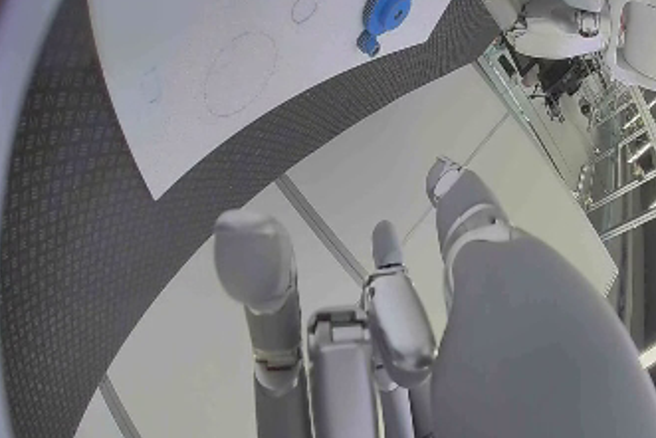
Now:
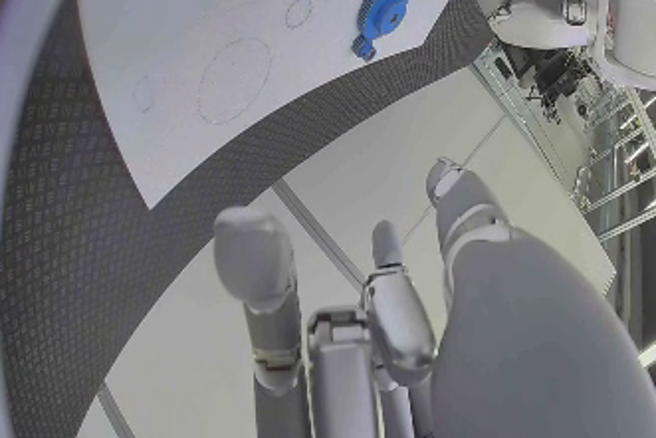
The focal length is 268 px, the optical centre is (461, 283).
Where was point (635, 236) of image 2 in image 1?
[637, 236]
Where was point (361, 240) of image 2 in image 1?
[362, 239]
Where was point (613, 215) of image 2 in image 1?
[616, 214]
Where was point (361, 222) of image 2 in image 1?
[363, 220]
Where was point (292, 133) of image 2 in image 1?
[296, 128]
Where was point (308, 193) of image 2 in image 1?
[311, 188]
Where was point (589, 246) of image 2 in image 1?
[592, 246]
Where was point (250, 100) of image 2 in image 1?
[256, 93]
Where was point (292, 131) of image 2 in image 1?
[296, 126]
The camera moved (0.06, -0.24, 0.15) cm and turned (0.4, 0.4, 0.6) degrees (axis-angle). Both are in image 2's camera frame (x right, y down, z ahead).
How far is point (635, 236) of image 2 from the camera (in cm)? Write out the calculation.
Same point in image 1: (637, 236)
Lens distortion: too large to triangulate
Depth ≈ 291.3 cm
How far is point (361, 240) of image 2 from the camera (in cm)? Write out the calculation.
Same point in image 1: (362, 239)
Lens distortion: too large to triangulate
Depth ≈ 88.4 cm
